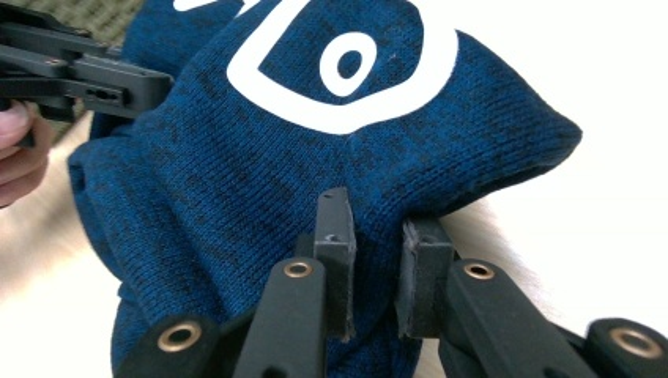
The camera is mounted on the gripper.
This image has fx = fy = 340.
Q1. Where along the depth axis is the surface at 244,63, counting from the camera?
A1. 12 centimeters

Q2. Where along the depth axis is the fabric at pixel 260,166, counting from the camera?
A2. 10 centimeters

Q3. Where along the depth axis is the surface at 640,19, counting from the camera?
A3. 15 centimeters

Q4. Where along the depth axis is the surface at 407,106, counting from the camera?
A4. 9 centimeters

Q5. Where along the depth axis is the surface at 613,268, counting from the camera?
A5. 12 centimeters

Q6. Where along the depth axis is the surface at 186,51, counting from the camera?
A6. 18 centimeters

